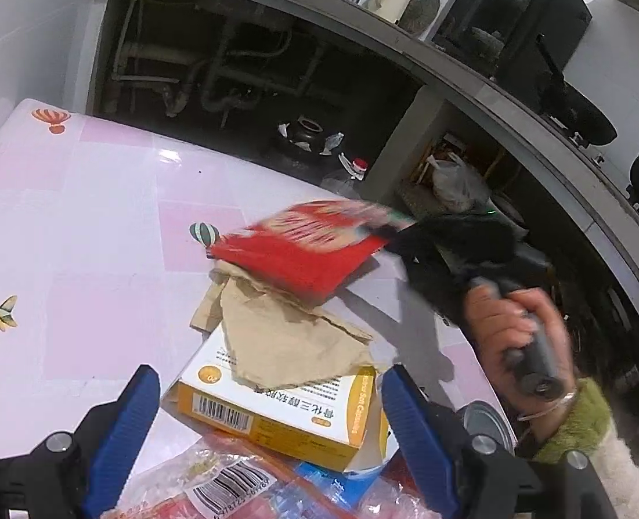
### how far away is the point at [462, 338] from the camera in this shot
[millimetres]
437 millimetres.

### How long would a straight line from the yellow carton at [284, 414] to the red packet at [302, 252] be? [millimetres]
158 millimetres.

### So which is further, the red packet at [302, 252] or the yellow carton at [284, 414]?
The red packet.

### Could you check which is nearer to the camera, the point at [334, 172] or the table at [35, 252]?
The table at [35, 252].

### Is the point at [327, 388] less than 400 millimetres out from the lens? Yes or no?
Yes.

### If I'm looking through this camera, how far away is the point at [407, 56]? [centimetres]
101.0 centimetres.

